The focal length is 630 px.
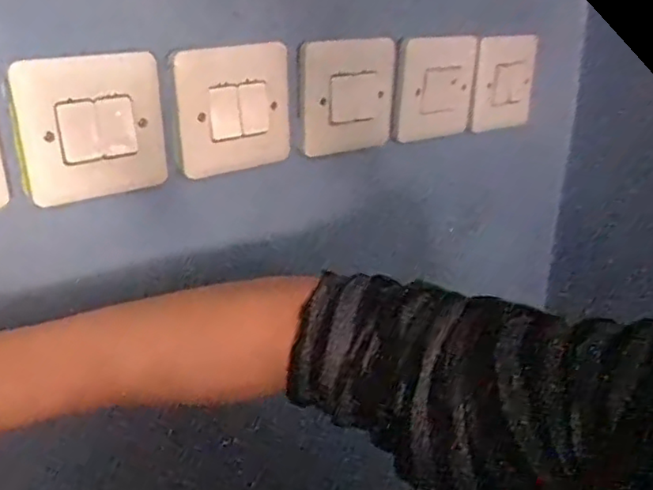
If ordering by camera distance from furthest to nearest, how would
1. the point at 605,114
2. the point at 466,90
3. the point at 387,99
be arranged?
the point at 605,114
the point at 466,90
the point at 387,99

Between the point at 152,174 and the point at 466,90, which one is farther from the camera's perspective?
the point at 466,90

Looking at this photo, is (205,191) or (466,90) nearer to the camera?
(205,191)

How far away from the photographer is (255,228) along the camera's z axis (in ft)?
1.510

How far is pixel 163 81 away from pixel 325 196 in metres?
0.170

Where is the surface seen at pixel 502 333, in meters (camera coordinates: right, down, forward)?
(0.092, 0.046, 0.330)

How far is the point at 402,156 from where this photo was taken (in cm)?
51.9

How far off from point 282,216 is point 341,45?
13.0 centimetres

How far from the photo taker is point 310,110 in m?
0.447

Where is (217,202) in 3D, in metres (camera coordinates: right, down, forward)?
(-0.074, -0.029, 0.427)

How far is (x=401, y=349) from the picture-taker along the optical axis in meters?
0.343

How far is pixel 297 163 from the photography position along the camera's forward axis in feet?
1.479

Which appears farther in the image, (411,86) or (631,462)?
(411,86)

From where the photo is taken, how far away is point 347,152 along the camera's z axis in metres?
0.484

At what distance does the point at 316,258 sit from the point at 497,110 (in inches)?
8.69

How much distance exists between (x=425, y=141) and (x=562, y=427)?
0.890 feet

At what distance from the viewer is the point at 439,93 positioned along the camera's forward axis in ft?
1.674

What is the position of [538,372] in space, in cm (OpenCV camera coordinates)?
(11.0, 6.6, 32.7)

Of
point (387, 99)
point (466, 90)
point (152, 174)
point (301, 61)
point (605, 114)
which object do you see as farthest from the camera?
point (605, 114)

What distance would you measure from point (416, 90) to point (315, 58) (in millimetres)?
98

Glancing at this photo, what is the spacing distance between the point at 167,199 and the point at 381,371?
171mm

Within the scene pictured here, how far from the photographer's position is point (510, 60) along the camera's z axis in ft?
1.823

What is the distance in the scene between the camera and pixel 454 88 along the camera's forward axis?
52.1 centimetres
